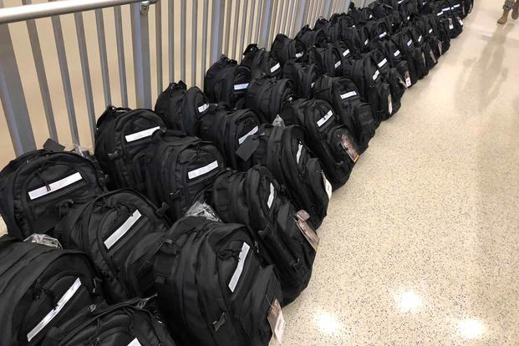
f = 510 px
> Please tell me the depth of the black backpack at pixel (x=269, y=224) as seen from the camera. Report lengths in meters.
roughly 1.44 m
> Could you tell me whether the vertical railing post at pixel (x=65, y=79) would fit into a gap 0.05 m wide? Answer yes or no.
yes
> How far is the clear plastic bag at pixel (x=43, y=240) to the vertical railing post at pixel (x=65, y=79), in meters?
roughly 0.59 m
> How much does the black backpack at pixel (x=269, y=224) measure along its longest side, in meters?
roughly 0.39 m
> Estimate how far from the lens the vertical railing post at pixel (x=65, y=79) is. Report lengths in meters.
roughly 1.62 m
